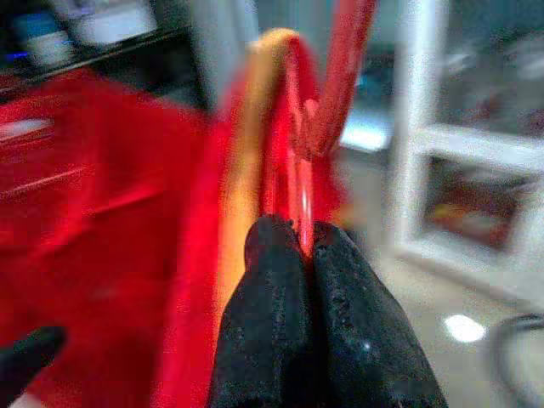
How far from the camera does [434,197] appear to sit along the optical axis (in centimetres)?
90.0

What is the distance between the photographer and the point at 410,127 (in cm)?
76.9

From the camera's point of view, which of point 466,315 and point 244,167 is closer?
point 244,167

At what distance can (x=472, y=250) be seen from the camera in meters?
0.85

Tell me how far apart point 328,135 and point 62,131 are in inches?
10.72

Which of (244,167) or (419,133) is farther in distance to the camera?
(419,133)

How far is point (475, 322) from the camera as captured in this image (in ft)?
2.70

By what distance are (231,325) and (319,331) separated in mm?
16

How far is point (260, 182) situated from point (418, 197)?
0.81 m

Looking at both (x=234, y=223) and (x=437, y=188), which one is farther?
(x=437, y=188)

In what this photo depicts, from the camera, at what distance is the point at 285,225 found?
8.6 centimetres

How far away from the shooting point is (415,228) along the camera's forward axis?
918 millimetres

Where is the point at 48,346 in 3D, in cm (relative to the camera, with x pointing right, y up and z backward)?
(-13.2, -8.6, -20.2)

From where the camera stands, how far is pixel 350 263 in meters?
0.07

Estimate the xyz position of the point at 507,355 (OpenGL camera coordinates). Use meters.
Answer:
(0.526, -0.347, -0.765)

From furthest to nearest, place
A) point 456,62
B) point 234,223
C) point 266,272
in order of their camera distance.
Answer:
point 456,62 > point 234,223 > point 266,272

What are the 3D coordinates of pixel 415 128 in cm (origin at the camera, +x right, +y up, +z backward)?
(32.1, 16.1, -76.5)

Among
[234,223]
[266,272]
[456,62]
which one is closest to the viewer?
[266,272]

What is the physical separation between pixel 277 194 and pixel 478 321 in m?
0.89

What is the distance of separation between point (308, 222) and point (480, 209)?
0.89 meters

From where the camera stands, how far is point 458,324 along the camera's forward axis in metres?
0.82

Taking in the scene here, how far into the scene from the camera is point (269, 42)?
0.14 metres

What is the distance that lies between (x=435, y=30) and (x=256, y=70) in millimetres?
631
